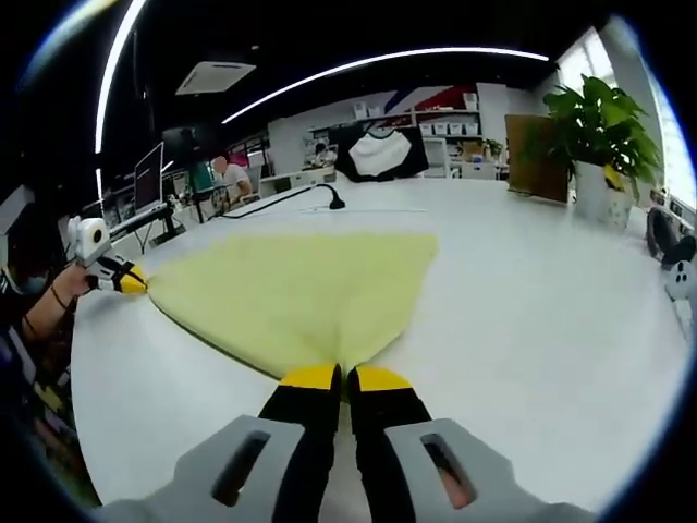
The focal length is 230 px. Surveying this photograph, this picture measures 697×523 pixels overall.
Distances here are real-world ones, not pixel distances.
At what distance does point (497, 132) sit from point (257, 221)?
498.8 centimetres

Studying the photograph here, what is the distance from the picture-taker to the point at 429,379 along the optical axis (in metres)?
0.109

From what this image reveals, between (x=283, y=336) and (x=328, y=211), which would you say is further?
(x=328, y=211)

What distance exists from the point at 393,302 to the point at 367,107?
18.914ft

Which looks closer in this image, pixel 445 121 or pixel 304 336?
pixel 304 336

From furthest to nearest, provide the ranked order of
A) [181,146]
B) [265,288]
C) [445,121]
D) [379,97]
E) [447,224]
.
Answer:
[379,97]
[445,121]
[181,146]
[447,224]
[265,288]

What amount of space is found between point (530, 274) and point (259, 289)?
27.4 centimetres

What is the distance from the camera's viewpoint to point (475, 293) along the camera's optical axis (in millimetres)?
171

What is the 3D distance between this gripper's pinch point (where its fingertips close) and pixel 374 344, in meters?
0.010

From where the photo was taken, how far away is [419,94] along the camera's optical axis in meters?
3.974

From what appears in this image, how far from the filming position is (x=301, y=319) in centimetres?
16.4

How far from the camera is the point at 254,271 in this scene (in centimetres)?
25.0

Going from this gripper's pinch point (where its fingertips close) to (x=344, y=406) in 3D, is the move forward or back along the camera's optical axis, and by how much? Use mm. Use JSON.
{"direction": "back", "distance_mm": 26}

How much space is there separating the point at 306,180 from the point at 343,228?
338.2cm

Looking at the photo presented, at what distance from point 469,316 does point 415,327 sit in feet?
0.141

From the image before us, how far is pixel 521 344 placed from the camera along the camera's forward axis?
0.111m

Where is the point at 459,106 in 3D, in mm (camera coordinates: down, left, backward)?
(-3275, -2395, -3626)

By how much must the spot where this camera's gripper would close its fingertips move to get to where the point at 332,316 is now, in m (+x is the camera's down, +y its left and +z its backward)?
(-0.015, 0.021, -0.037)

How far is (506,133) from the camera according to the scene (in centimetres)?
50.8

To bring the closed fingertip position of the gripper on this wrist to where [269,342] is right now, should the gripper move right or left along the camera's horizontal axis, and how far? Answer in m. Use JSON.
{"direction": "left", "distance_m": 0.064}

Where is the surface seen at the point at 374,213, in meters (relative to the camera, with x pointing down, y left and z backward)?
(-0.095, -0.056, -0.450)

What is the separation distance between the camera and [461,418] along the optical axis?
0.082 metres

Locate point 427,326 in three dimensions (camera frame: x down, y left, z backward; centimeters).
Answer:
(4.6, -5.7, -15.0)

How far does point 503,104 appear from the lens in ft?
9.990

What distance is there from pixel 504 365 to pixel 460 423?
0.157 ft

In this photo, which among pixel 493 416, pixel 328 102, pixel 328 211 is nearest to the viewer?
pixel 493 416
